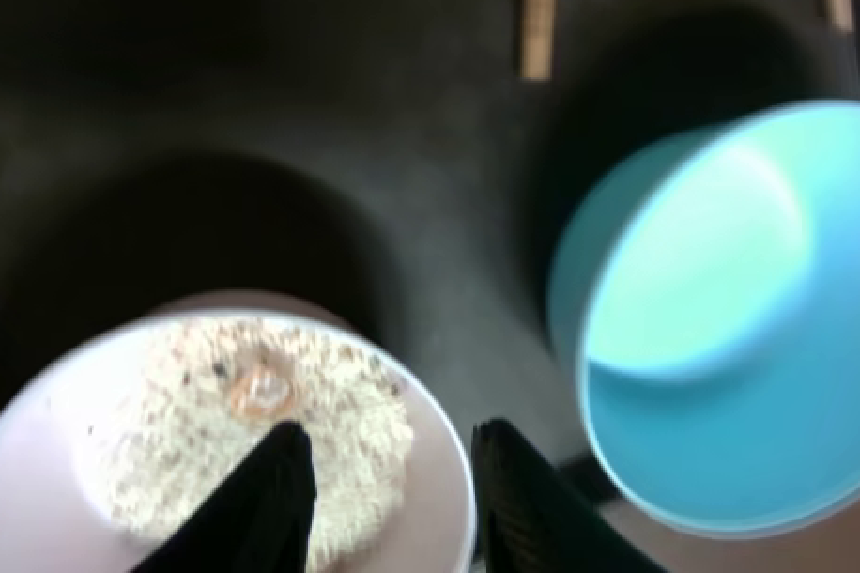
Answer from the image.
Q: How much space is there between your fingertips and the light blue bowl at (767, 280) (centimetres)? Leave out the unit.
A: 16.2
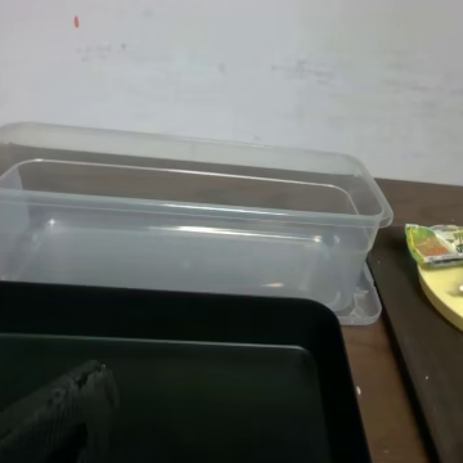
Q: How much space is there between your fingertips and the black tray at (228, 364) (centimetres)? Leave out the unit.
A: 22.0
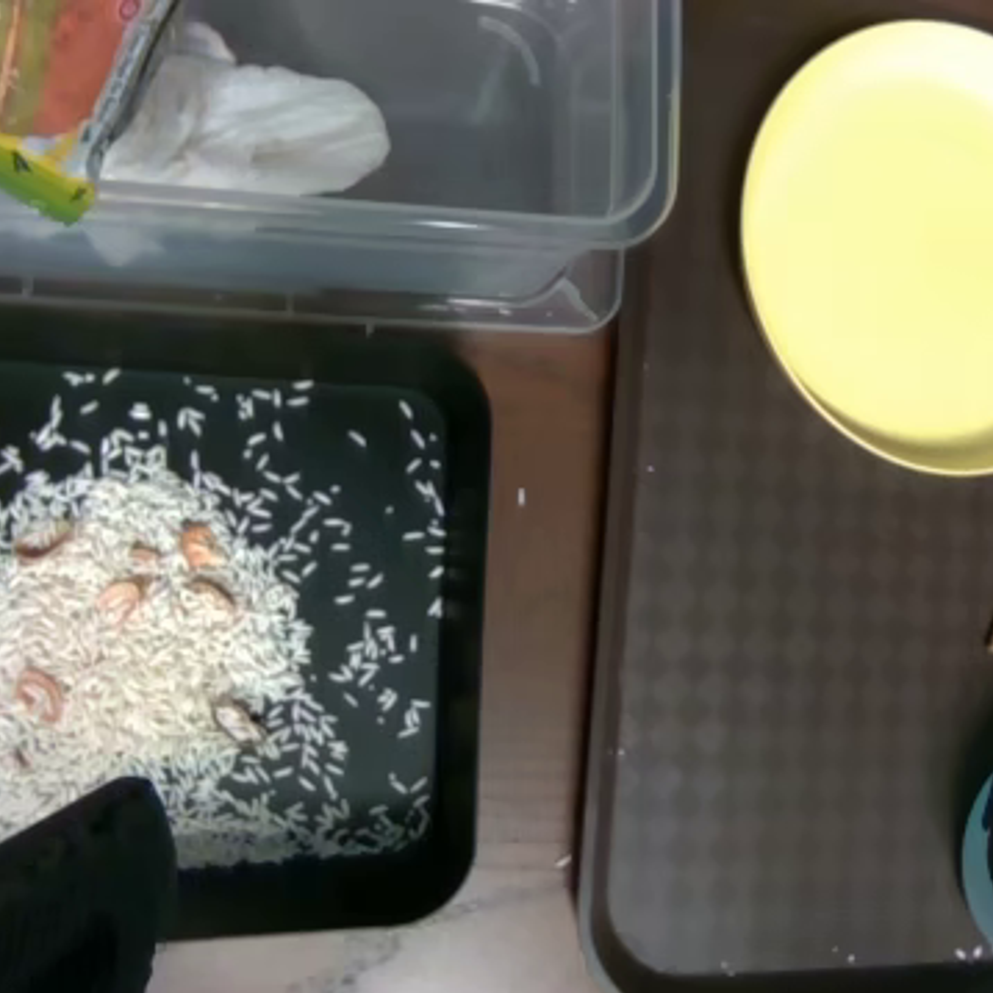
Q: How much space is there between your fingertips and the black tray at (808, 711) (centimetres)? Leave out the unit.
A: 28.7
